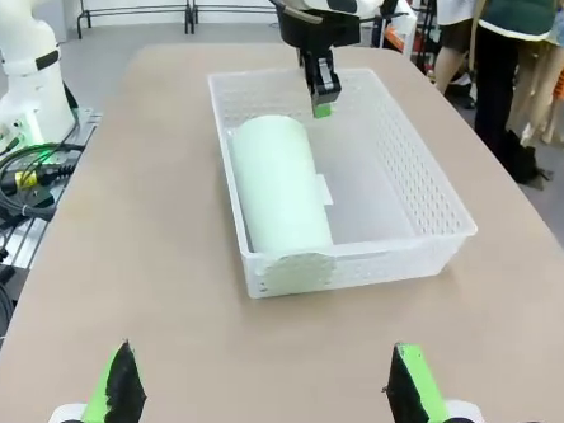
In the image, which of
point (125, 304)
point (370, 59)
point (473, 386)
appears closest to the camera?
point (473, 386)

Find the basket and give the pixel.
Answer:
[431,214]

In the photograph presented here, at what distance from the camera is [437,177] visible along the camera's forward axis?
0.434 m

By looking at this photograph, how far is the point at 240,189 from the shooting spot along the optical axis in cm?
42.6

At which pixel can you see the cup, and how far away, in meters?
[281,201], 0.393 meters

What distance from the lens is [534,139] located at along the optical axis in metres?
2.503

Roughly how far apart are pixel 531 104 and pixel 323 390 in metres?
2.168

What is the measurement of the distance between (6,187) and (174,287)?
1.624 feet

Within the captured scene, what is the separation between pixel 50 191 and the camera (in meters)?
0.740

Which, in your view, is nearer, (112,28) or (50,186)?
(50,186)

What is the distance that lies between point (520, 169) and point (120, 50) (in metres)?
2.885

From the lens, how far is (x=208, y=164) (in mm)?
567

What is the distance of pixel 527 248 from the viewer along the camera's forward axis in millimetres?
477

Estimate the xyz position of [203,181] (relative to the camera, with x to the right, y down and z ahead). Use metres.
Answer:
(-0.092, -0.036, 0.538)

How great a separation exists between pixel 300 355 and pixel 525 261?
0.914 feet

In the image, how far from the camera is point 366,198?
1.729 ft

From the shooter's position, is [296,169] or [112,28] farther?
[112,28]

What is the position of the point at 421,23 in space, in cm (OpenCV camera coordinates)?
(88.1, -117.8, 264.9)

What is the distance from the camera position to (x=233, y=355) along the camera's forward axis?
0.356 m
